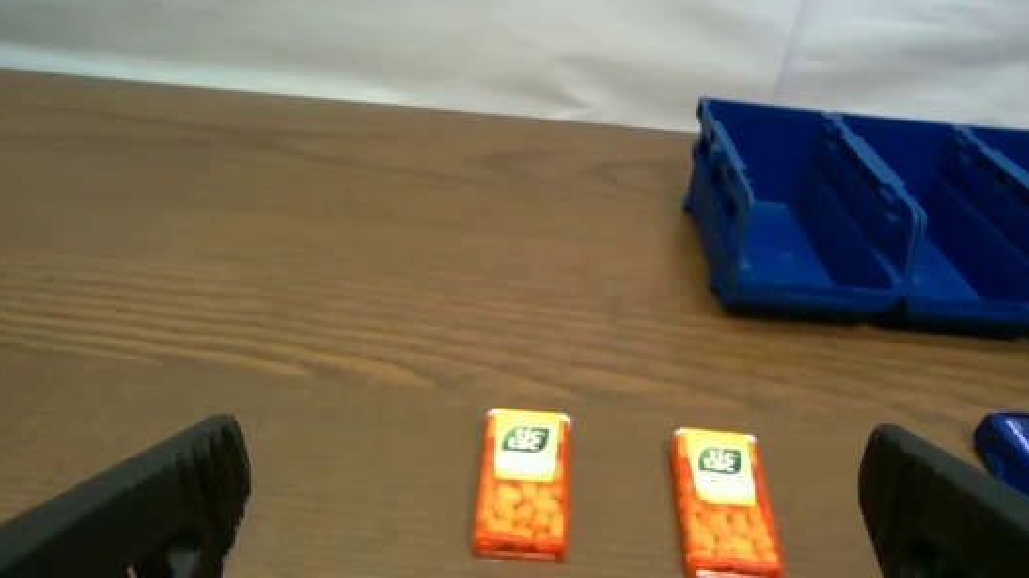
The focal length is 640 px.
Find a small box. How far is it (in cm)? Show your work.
Pixel: (522, 496)
Edge pixels: (480, 482), (568, 489)
Size in the image = √((568 - 480)² + (489 - 482)²) = 88 px
Physical size ≈ 3.7 cm
Distance from the camera = focal length · physical size / size in the image = 640 · 3.7 / 88 = 26.9 cm
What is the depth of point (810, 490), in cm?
28.6
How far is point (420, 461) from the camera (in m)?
0.28
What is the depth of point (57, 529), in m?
0.07
